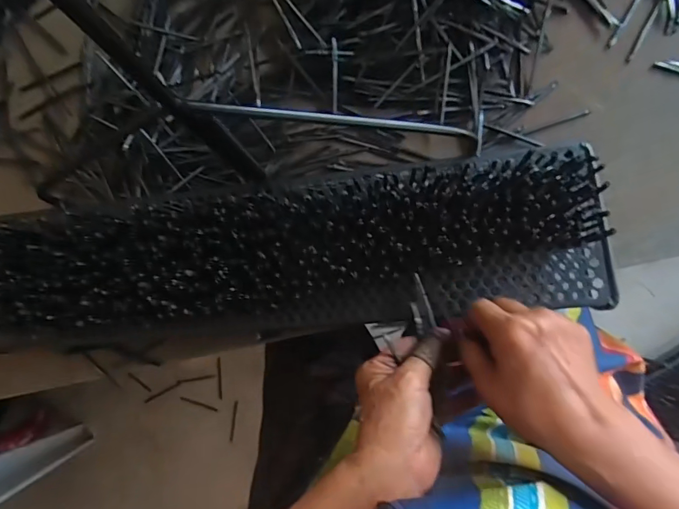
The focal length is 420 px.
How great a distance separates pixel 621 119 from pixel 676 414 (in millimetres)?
652

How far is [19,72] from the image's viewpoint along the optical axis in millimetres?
533

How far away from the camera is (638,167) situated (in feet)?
1.535

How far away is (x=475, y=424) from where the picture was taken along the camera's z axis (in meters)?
0.410

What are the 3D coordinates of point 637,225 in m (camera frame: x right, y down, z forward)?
(0.311, -0.030, 0.459)

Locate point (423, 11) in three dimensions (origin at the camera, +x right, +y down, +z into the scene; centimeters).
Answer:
(8.8, -25.9, 45.3)

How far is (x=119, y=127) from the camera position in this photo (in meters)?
0.505

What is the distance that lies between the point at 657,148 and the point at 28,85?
759 millimetres

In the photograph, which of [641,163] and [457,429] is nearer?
[457,429]

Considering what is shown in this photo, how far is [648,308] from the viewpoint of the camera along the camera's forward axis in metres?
1.004

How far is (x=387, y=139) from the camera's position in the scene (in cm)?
49.0

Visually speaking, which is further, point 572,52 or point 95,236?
point 572,52

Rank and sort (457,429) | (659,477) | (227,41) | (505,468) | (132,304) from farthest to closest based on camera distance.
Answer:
(227,41) → (457,429) → (132,304) → (505,468) → (659,477)

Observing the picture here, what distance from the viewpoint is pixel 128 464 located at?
106.8 centimetres

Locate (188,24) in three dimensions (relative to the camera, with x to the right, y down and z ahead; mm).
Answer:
(-188, -286, 512)

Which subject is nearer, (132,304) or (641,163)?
(132,304)

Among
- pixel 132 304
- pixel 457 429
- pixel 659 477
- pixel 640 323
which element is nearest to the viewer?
pixel 659 477

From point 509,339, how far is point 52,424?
1242mm

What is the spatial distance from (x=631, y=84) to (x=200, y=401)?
1028 millimetres

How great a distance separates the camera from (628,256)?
0.460m

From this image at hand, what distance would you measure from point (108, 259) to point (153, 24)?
0.330 metres

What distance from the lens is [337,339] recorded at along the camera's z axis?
1.601ft

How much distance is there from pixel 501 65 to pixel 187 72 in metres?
0.372
